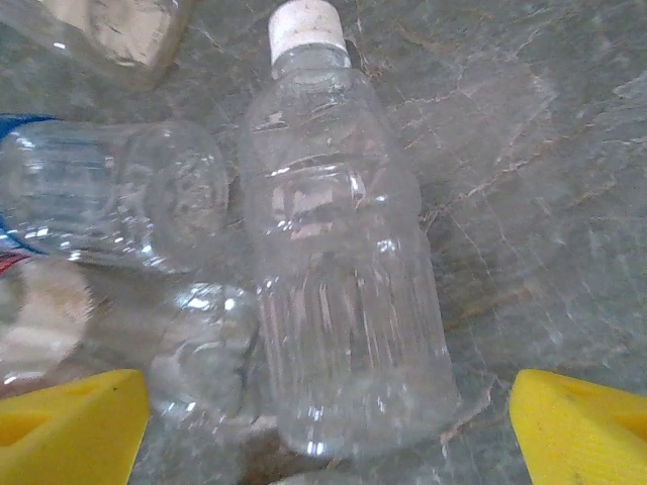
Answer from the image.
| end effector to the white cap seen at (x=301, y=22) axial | 102 millimetres |
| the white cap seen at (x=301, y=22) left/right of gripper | Left |
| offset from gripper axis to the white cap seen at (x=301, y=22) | Left 10 millimetres, then up 81 millimetres |
